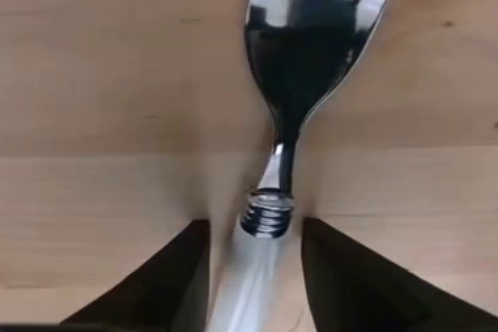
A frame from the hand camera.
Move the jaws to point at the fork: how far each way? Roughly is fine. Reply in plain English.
Translate 0 cm right and 5 cm up.
